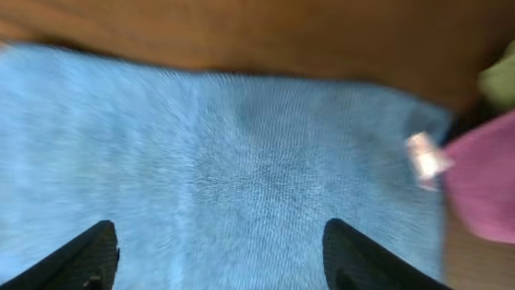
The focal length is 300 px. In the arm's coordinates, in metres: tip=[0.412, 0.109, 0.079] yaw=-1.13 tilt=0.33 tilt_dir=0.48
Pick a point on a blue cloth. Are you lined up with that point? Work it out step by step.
Blue cloth: at (219, 160)
Going straight down, the gripper lands at: (218, 177)
Gap right in the picture ≈ 0.001 m
Gap up in the picture ≈ 0.011 m
Picture right, in the arm's axes = (cos(yaw), sin(yaw)) = (cos(-1.13), sin(-1.13)) = (0.427, -0.904)
Picture up, in the arm's axes = (-sin(yaw), cos(yaw)) = (0.904, 0.427)
Move = gap right * picture right + gap up * picture up = 0.001 * (0.427, -0.904) + 0.011 * (0.904, 0.427) = (0.010, 0.004) m
Goal = tip + move = (0.412, 0.109) + (0.010, 0.004) = (0.422, 0.113) m
Distance to move = sqrt(0.010^2 + 0.004^2) = 0.011 m
Lined up (within 0.02 m)? 0.011 < 0.02, so yes
